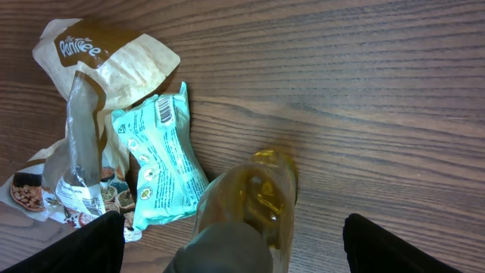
A stop to keep the barcode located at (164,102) from being shoved away by the gripper should go on which side of the barcode, right or left, in the camera's view?
Answer:
left
Would panning the wrist camera slightly left bring the teal packet located at (152,128) nearer the image centre?
Answer:
yes
